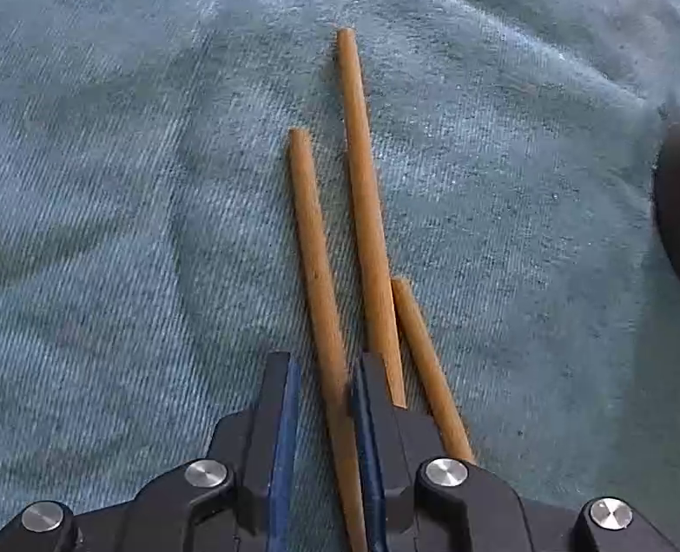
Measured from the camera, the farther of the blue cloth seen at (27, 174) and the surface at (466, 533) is the blue cloth seen at (27, 174).
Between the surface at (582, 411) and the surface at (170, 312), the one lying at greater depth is the surface at (582, 411).
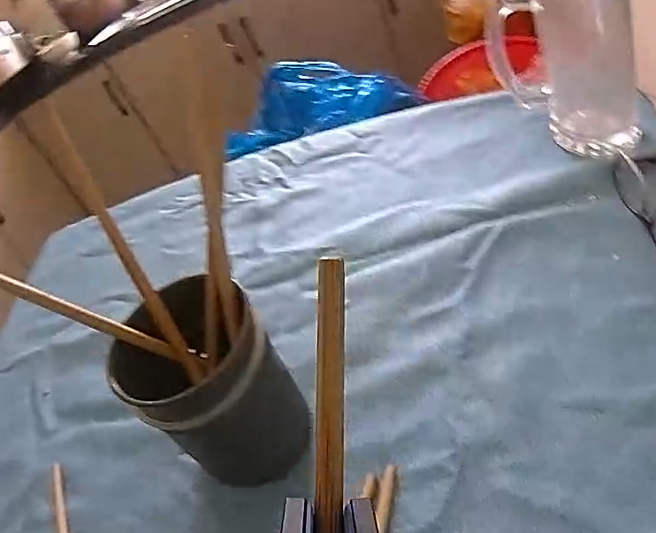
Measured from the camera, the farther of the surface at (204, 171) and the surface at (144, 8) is the surface at (144, 8).
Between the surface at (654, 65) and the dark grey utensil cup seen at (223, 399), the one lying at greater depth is the surface at (654, 65).
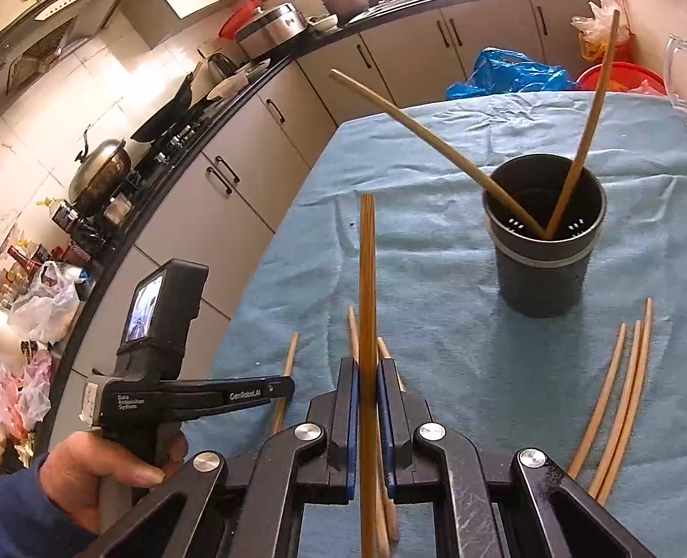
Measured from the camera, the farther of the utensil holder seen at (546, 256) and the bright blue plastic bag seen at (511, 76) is the bright blue plastic bag.
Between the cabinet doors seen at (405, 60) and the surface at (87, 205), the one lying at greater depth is the cabinet doors seen at (405, 60).
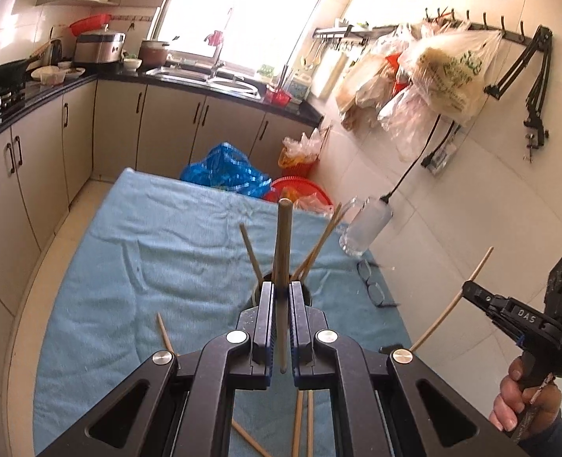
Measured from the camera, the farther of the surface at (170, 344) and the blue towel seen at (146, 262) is the blue towel seen at (146, 262).
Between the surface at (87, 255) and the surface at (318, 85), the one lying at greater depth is the surface at (318, 85).
